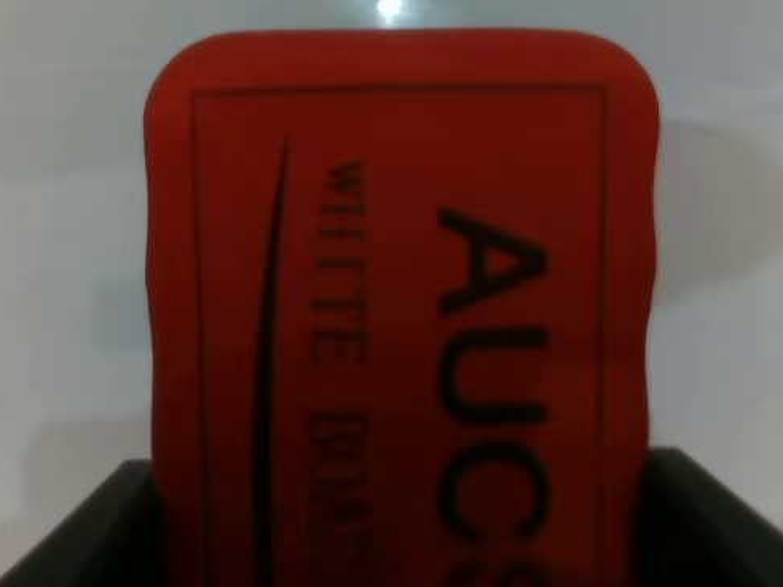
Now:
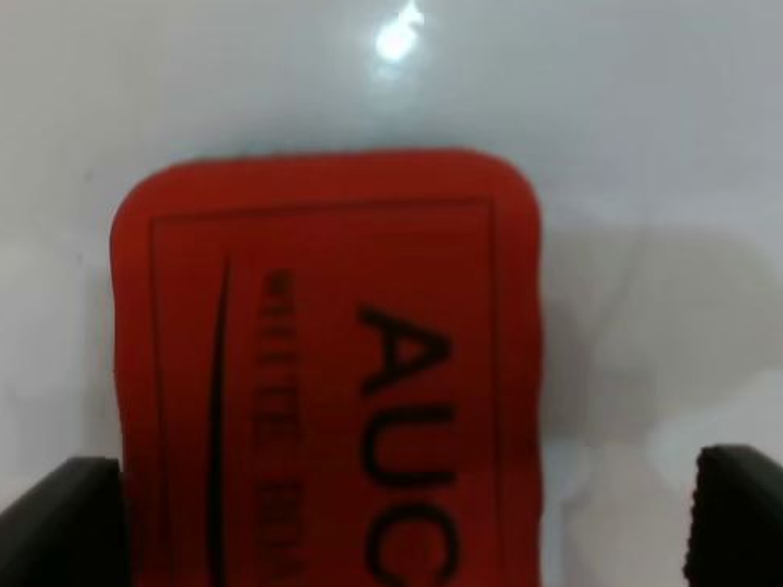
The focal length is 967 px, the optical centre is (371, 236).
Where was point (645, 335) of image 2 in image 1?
hidden
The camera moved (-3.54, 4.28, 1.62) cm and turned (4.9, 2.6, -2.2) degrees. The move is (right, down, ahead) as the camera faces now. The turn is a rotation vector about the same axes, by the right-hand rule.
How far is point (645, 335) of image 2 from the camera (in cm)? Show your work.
In image 1: hidden, so can't triangulate
Estimated depth ≈ 13.5 cm
